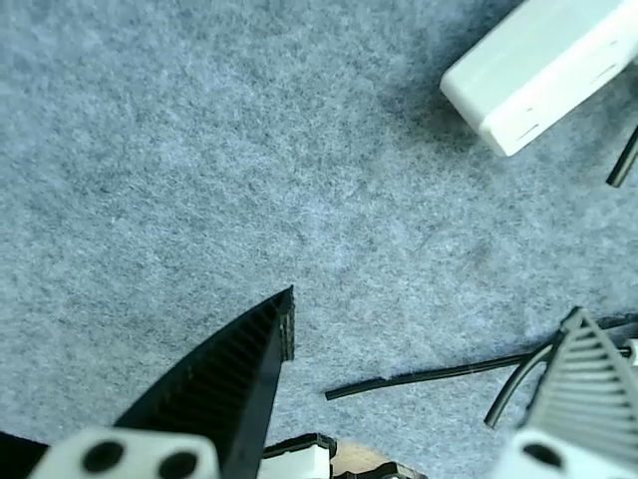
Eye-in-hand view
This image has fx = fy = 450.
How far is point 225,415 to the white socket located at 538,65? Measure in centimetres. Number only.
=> 9.8
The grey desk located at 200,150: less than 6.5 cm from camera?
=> no
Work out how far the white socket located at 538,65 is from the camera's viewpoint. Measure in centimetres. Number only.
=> 9.9
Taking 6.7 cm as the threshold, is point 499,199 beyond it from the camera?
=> yes
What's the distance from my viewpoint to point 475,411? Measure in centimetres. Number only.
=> 21.8
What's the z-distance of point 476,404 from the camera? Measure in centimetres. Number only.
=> 21.5
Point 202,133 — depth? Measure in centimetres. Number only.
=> 13.9
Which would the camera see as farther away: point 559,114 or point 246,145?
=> point 246,145
